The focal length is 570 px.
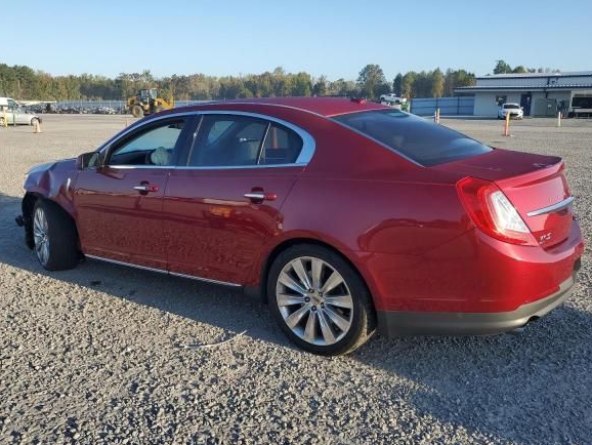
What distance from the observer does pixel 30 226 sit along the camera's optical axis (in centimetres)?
632

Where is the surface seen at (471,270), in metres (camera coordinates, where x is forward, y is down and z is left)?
(3.23, 0.27, -0.99)

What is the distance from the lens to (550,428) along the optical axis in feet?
9.73

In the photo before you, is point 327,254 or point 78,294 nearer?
point 327,254

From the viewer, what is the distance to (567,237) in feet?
12.2

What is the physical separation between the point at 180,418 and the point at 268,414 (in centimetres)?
48

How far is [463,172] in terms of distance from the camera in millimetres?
3369

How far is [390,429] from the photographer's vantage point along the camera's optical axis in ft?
9.78

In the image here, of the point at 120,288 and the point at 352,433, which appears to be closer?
the point at 352,433

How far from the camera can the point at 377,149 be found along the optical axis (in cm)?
365

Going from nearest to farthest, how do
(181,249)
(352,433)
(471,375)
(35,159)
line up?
(352,433) → (471,375) → (181,249) → (35,159)

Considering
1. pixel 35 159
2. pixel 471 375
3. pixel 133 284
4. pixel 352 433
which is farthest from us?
pixel 35 159

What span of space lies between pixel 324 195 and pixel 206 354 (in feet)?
4.44

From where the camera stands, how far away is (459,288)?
3283 mm

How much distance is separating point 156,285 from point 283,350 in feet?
6.20

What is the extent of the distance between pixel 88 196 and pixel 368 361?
9.99 feet

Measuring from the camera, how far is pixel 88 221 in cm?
531

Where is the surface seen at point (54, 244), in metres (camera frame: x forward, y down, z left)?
(5.55, 0.22, 2.37)

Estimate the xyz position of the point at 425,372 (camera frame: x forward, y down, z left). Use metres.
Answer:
(3.59, 0.94, -0.81)

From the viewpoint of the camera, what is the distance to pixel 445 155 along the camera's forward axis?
3.78 metres

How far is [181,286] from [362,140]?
2.44 m

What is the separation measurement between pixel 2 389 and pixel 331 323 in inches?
81.7

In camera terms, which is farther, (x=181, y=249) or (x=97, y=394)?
(x=181, y=249)
